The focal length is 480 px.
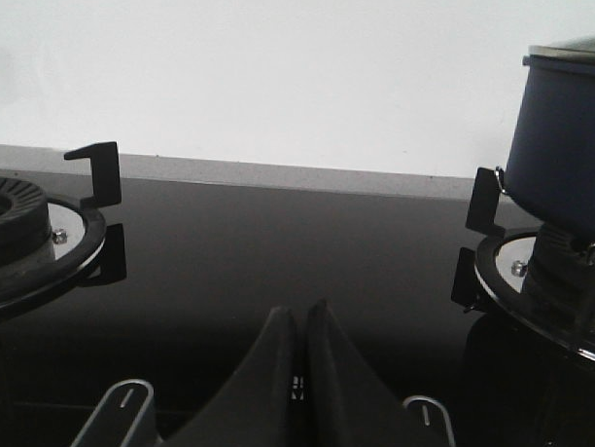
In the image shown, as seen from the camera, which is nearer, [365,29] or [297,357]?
[297,357]

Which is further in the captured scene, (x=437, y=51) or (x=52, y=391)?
(x=437, y=51)

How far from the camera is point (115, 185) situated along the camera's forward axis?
373 millimetres

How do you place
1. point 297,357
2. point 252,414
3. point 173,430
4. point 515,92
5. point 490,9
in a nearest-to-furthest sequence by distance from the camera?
point 252,414 → point 297,357 → point 173,430 → point 490,9 → point 515,92

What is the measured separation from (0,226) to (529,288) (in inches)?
12.69

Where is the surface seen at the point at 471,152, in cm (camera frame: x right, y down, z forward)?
(20.0, -8.2, 55.1)

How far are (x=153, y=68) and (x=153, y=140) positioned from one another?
0.08 m

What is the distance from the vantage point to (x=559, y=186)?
0.839 ft

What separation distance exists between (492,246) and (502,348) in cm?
10.5

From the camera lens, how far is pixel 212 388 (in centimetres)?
22.7

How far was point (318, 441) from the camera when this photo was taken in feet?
0.25

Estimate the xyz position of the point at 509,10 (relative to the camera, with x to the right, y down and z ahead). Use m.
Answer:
(0.219, -0.219, 0.488)

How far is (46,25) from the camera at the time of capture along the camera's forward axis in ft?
1.64

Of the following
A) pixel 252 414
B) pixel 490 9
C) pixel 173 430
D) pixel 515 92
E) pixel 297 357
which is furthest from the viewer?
pixel 515 92

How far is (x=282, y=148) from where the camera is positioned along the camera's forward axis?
0.55 m

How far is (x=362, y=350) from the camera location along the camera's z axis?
0.26 m

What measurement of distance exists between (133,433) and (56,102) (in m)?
0.48

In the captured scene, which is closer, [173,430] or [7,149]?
[173,430]

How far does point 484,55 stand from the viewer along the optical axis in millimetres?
507

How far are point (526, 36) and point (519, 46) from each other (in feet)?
0.04

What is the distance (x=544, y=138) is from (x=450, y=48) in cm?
28.0

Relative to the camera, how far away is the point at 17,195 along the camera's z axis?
32.6 cm

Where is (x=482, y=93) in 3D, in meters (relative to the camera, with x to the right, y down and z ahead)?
(0.203, -0.142, 0.523)
